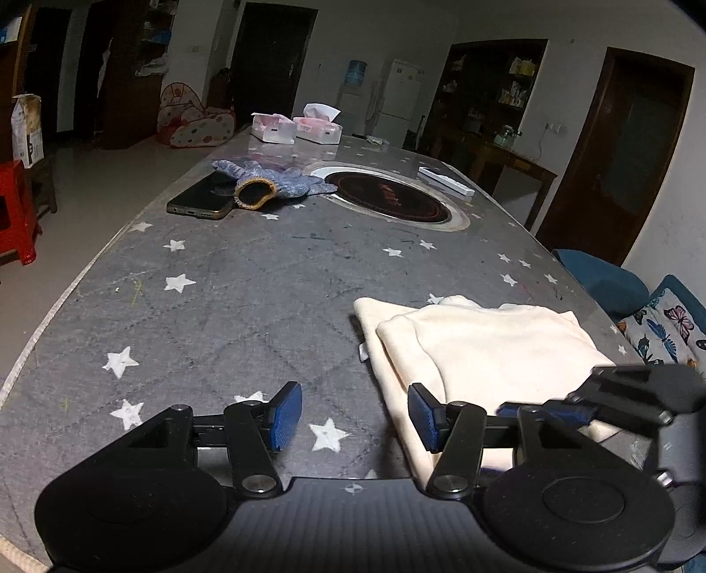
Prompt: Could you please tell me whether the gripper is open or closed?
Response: The gripper is open.

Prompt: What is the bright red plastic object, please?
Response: A stool

Prompt: Quick one: depth of the surface at (x=107, y=330)? (Unit: centimetres)
Response: 18.4

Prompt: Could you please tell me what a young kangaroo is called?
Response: A joey

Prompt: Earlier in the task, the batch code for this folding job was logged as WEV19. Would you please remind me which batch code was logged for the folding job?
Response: WEV19

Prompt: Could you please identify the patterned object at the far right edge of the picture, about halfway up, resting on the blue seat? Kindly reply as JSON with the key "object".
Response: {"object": "cushion"}

Prompt: Identify whichever of the phone near (x=201, y=199) and the surface at (x=142, y=139) lies farther from the camera.
Response: surface at (x=142, y=139)

